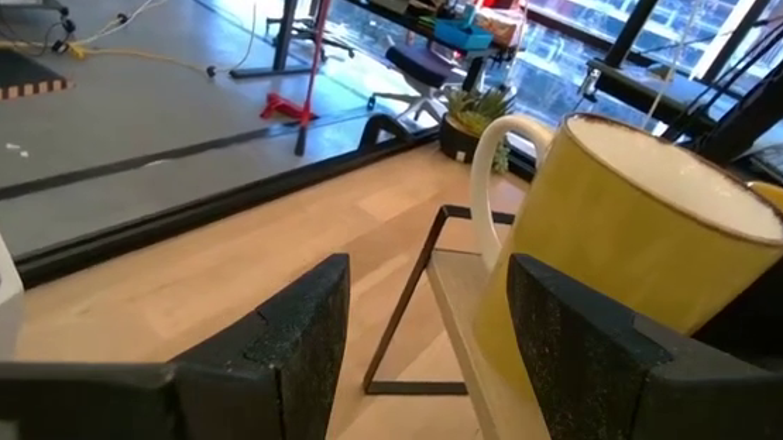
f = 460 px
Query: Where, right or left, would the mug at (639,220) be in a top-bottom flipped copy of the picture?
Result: Right
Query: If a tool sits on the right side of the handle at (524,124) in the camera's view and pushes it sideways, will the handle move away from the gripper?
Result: No
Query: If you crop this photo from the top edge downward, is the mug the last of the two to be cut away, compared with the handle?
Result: Yes
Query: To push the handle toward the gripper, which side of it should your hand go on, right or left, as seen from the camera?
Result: Right
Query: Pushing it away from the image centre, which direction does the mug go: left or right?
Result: Right
